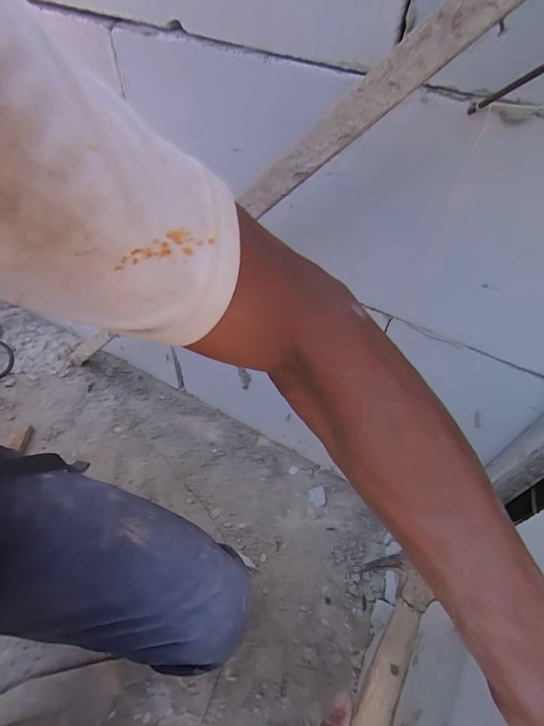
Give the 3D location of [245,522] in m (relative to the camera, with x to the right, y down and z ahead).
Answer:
(-0.048, 0.289, 0.641)

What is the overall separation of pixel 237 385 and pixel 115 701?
1.556 feet

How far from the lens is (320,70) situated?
30.2 cm

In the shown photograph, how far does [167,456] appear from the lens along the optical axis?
0.718 m

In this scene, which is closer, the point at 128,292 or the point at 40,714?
the point at 128,292

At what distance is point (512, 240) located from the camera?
30.0cm

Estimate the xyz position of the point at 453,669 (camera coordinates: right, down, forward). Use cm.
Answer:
(19.9, 33.6, 36.6)

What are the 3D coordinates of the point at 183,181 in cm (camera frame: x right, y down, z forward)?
(-3.8, -7.9, 16.6)

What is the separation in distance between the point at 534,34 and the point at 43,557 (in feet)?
1.802

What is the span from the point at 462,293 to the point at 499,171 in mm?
106

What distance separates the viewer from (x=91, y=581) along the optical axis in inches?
14.16

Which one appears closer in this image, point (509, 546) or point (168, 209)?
point (168, 209)

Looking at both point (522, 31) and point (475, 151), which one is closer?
point (522, 31)

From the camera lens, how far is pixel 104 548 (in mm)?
374

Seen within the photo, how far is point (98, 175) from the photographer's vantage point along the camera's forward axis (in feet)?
0.476

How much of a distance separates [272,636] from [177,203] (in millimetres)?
604

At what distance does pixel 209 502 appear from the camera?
66.2 cm

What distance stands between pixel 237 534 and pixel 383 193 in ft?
1.861

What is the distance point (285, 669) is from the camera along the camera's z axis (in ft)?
1.642

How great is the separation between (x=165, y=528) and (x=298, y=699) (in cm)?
33.0

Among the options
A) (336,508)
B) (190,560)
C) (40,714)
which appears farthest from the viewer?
(336,508)

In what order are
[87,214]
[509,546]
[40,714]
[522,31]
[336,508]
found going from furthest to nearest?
[336,508]
[40,714]
[522,31]
[509,546]
[87,214]

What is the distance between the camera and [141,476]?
26.99 inches
